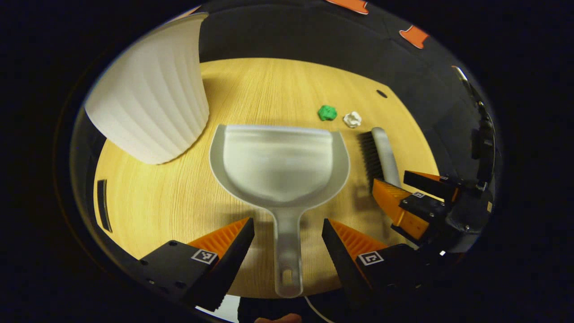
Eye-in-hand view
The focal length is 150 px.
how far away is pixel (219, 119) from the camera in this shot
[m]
0.199 metres
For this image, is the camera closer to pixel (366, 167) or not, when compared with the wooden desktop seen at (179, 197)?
nope
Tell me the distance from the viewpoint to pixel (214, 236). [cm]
8.7 centimetres
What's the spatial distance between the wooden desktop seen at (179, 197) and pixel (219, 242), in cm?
11.2 centimetres
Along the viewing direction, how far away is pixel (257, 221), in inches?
6.0 inches
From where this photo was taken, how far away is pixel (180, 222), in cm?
13.1 centimetres
